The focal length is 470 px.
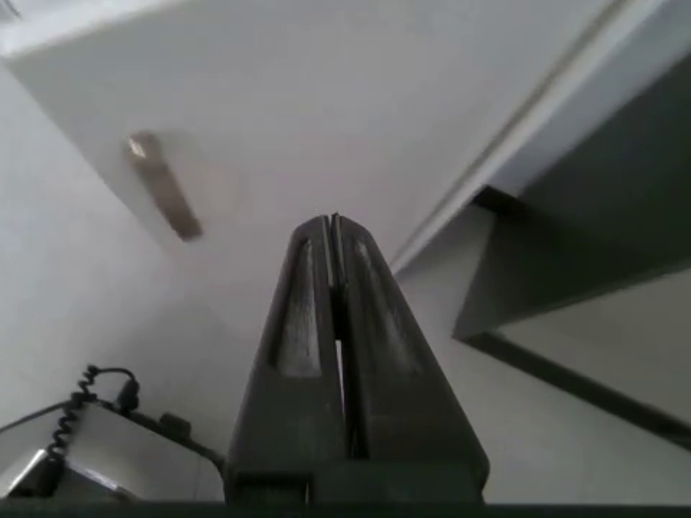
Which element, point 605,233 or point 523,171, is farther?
point 523,171

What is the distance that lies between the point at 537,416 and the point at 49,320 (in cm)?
104.1

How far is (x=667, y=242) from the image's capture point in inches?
18.59

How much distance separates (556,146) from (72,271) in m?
0.979

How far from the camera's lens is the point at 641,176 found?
1.876 ft

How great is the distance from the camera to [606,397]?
3.144 ft

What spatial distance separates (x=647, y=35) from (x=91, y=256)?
3.368 ft

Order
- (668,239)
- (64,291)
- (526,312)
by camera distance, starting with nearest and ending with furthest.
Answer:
(668,239), (526,312), (64,291)

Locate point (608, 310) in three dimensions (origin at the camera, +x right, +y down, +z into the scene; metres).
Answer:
(0.316, 0.062, 0.607)

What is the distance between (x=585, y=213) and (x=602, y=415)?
57.9 centimetres

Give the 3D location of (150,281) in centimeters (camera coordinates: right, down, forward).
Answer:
(-42.2, 4.8, 98.2)

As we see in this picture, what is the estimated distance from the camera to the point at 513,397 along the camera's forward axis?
1.018 m

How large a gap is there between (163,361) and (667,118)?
0.917 m

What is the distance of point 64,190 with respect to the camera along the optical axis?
3.279 ft

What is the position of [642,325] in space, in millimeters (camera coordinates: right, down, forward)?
(358, 81, 610)

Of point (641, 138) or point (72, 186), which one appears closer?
point (641, 138)

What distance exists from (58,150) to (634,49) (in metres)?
1.095

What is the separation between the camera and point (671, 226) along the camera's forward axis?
1.572 feet

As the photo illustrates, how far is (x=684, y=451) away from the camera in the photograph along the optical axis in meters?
1.039

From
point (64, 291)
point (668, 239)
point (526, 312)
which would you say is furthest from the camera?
point (64, 291)

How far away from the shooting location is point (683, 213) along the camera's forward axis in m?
0.473

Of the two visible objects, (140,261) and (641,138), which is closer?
(641,138)

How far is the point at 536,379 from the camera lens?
1033 millimetres
